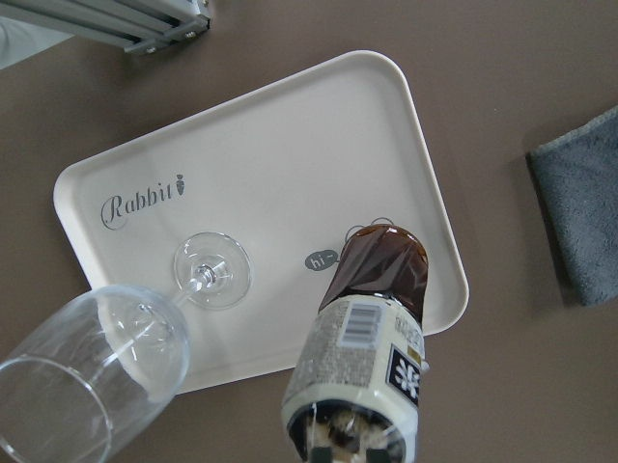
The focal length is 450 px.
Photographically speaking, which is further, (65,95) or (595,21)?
(65,95)

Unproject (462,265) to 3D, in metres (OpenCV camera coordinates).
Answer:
(0.115, 0.027, 0.338)

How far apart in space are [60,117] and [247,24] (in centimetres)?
17.8

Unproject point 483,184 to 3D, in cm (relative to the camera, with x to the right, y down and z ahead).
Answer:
(12.8, -3.4, 33.0)

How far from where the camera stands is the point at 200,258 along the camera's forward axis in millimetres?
379

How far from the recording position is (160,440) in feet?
1.44

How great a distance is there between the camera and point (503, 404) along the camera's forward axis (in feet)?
1.21

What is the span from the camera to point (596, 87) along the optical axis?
30.1 cm

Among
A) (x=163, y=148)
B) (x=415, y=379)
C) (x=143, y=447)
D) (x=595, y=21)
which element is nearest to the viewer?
(x=415, y=379)

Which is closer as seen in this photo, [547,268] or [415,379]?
[415,379]

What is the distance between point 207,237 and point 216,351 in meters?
0.11

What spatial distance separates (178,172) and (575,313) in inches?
13.05

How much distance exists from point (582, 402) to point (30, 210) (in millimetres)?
497

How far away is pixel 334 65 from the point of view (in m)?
0.32

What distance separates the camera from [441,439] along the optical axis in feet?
1.26

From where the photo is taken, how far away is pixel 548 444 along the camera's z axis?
0.37 m

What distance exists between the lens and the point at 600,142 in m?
0.30

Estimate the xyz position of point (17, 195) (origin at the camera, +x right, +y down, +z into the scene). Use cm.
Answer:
(-26.2, -3.1, 39.8)

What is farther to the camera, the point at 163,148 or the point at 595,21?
the point at 163,148

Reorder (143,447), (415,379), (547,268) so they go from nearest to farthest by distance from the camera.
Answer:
(415,379) → (547,268) → (143,447)

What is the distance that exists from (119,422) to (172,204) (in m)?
0.21

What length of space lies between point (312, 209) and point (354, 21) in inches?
5.53

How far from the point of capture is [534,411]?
36.5 centimetres
